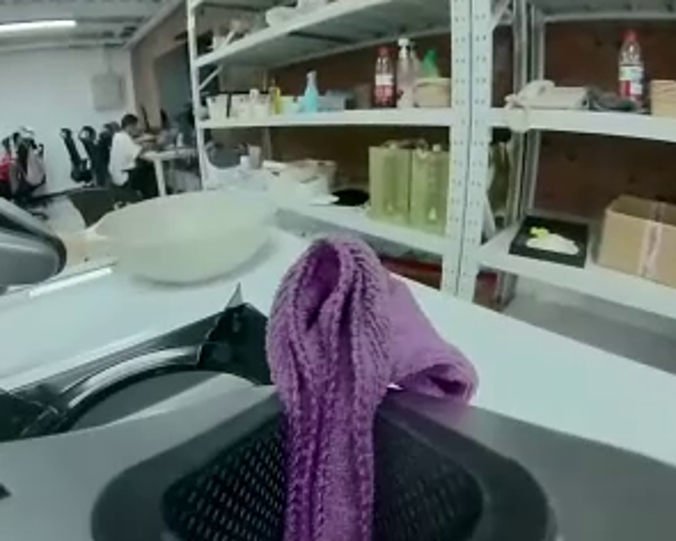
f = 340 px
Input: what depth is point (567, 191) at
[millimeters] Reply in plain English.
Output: The distance from the camera to point (567, 191) is 1320 mm.
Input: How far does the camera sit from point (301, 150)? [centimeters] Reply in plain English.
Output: The distance between the lens and point (301, 150) is 246 cm.
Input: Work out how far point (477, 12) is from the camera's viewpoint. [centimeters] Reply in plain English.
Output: Point (477, 12) sits 77 cm from the camera.
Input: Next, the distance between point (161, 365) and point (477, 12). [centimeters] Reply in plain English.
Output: In the real scene, point (161, 365) and point (477, 12) are separated by 108 cm, point to point.
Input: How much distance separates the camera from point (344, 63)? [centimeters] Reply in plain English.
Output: Point (344, 63) lies at roughly 188 cm from the camera.
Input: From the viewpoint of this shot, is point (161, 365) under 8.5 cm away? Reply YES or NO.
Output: NO
